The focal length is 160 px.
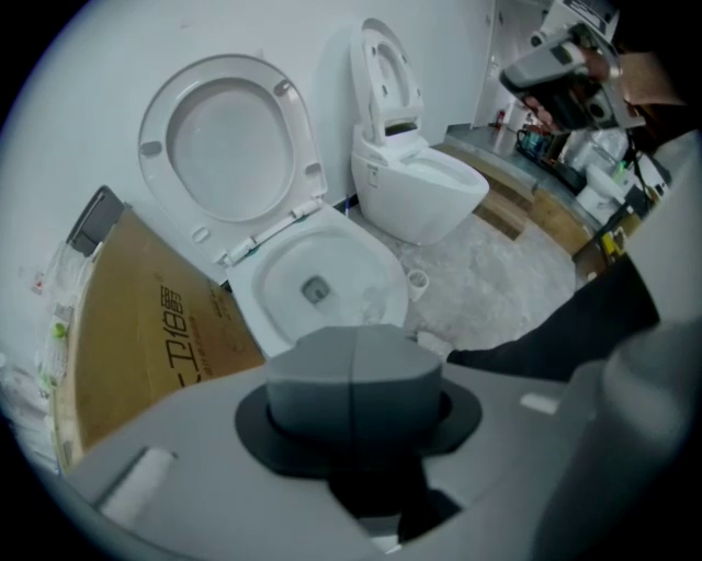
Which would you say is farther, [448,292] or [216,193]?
[448,292]

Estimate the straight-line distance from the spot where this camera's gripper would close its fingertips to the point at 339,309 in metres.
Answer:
0.413

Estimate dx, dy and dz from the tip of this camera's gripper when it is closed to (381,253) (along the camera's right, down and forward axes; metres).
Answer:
(0.062, -0.103, 0.271)

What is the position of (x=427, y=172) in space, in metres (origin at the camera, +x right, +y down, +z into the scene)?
(0.397, -0.534, 0.739)

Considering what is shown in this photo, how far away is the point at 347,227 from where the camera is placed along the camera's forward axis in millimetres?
432

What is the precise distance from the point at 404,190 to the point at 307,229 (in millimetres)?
441

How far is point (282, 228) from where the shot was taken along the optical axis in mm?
425

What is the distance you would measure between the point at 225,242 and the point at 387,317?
0.397m

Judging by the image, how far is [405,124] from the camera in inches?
23.67

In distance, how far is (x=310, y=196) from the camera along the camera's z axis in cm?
42.0

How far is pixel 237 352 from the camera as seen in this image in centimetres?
47.2

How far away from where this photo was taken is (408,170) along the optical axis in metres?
0.566

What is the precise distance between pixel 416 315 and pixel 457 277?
0.317 m

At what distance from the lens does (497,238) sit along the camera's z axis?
2.920 ft

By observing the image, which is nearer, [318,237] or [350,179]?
[318,237]

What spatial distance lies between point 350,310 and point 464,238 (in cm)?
87.8

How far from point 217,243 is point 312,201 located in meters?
0.263

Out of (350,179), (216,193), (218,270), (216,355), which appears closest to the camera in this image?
(216,193)

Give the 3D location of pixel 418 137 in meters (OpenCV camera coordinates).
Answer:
(0.349, -0.712, 0.677)

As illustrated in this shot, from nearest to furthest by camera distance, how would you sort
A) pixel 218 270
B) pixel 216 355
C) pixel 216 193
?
1. pixel 216 193
2. pixel 216 355
3. pixel 218 270

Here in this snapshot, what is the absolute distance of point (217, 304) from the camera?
56.5 cm

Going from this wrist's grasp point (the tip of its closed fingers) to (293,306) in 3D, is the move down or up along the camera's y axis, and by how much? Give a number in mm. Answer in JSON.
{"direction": "down", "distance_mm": 42}

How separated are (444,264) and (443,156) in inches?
22.71

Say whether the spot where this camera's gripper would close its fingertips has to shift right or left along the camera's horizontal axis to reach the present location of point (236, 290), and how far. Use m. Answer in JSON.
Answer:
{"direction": "left", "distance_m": 0.283}

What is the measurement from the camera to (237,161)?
261mm

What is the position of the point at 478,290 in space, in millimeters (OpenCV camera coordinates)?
(650, 82, 721)

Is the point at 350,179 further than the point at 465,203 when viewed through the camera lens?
Yes
